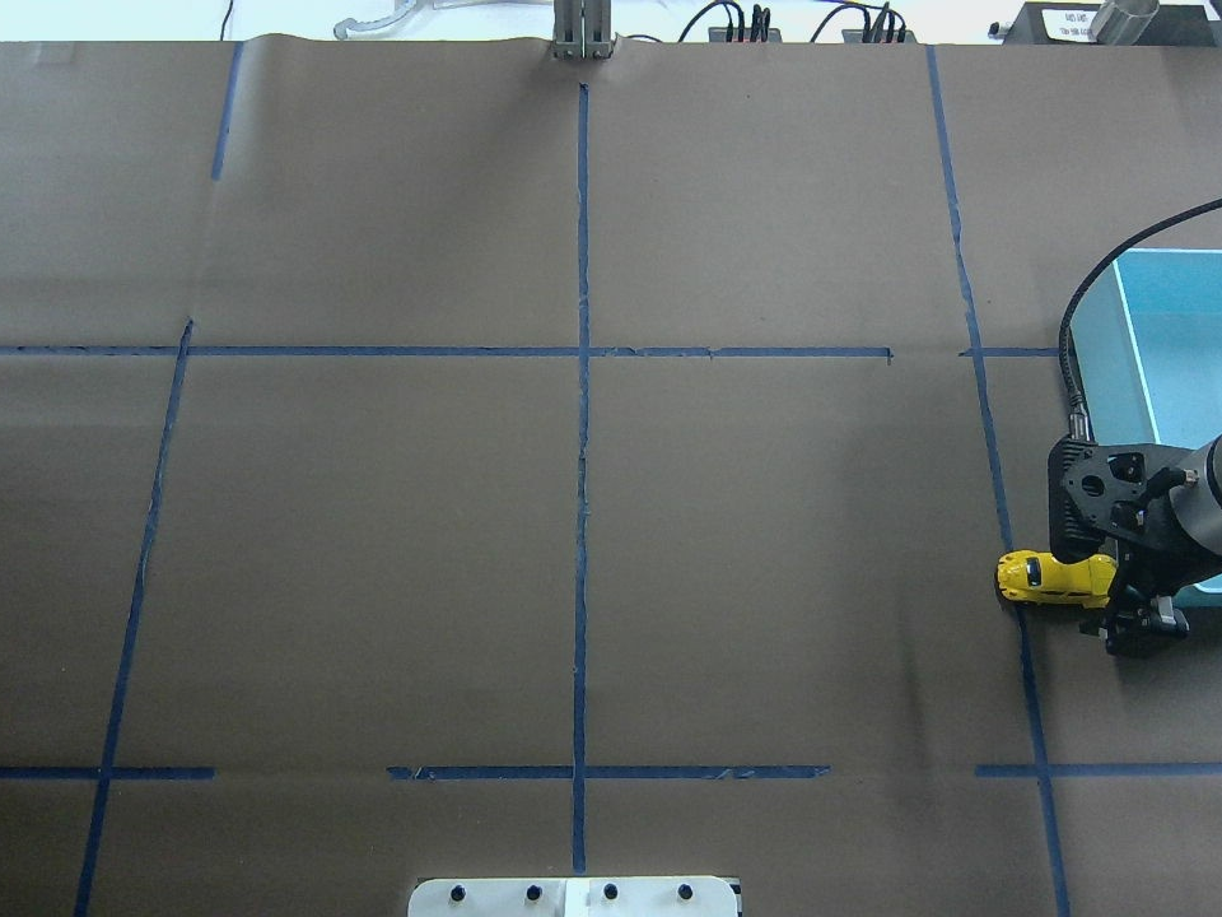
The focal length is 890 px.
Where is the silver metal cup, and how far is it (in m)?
(1114, 22), 1.073 m
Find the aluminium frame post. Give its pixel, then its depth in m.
(582, 29), 0.993 m
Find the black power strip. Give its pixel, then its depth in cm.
(887, 29), 113.3 cm
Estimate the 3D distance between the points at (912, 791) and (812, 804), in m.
0.086
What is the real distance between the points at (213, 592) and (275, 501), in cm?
9.8
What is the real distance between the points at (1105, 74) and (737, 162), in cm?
45.0
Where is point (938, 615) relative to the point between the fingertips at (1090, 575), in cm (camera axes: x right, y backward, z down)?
-9.4, -7.8, 4.7
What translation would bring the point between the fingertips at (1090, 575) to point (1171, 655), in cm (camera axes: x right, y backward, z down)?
11.0, -6.8, 8.1
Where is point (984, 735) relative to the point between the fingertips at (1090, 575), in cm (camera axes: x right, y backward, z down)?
-6.9, -4.1, 14.4
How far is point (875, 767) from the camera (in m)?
0.759
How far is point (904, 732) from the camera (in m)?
0.770
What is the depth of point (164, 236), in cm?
93.9
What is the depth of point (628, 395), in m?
0.884
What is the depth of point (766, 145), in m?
0.988
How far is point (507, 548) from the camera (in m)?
0.826
